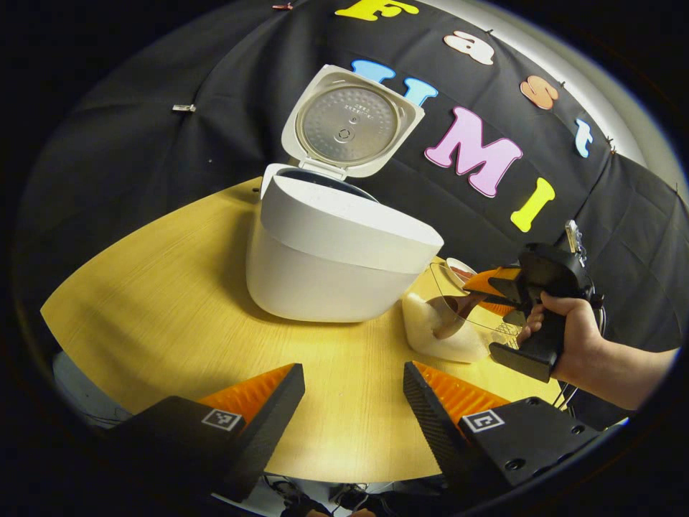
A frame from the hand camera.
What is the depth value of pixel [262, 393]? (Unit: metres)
Looking through the camera, pixel [262, 393] is about 0.100 m away.

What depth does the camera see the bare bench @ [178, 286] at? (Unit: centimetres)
Looking through the camera, the bare bench @ [178, 286] is about 24.6 cm away.

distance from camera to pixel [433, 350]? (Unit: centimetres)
In this image, the depth of pixel [433, 350] is roughly 33.2 cm.

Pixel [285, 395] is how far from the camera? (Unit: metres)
The z-distance from the camera to pixel [285, 395] is 0.103 m.

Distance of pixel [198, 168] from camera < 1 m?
Yes.

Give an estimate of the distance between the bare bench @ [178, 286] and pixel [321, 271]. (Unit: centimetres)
The actual distance between the bare bench @ [178, 286] and pixel [321, 271] is close to 20.3 cm.

